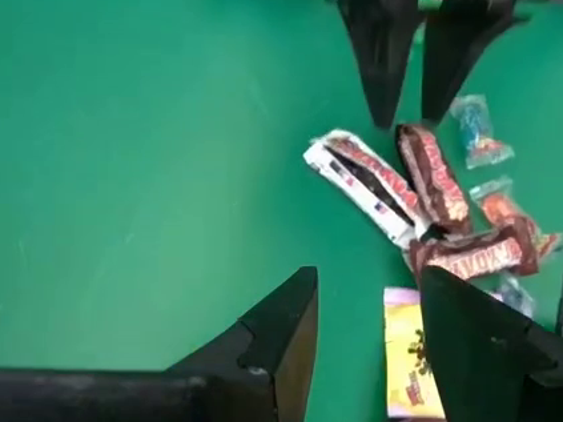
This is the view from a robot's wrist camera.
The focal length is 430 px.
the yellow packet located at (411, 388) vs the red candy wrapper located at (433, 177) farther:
red candy wrapper
